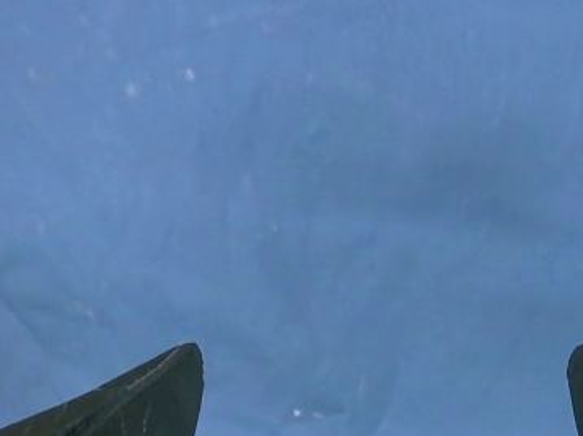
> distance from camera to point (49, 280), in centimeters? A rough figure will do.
It's roughly 31 cm from the lens.
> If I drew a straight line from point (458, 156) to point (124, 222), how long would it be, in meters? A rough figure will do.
~0.15 m
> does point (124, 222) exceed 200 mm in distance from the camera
yes
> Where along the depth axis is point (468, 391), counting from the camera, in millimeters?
About 270 mm from the camera.
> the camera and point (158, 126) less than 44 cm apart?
yes
